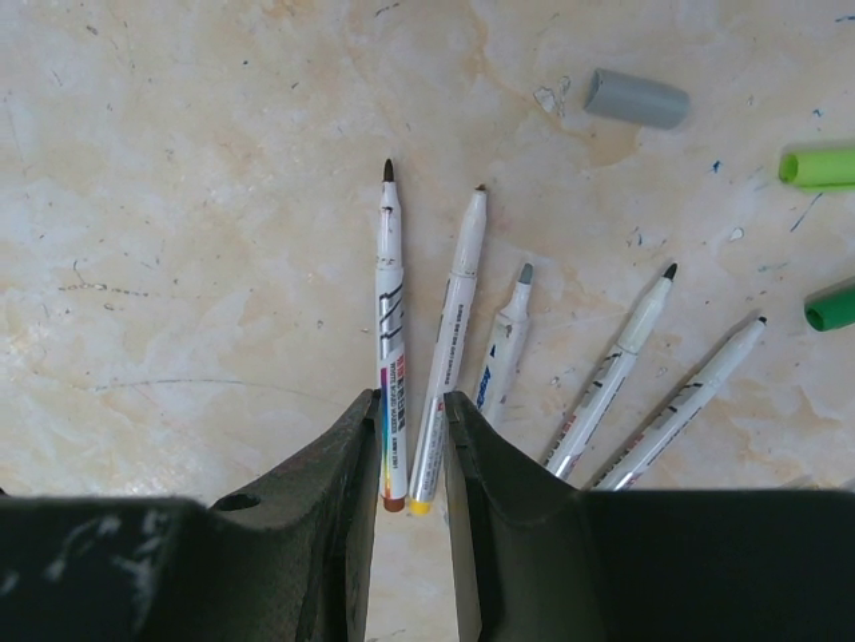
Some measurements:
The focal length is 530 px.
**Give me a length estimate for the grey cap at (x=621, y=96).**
close to 31 millimetres

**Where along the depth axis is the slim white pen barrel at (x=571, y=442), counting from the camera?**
It's 202 millimetres away.

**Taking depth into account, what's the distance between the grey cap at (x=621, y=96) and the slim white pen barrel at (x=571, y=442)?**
About 123 millimetres, straight-line.

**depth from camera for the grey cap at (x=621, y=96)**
Estimated at 161 millimetres.

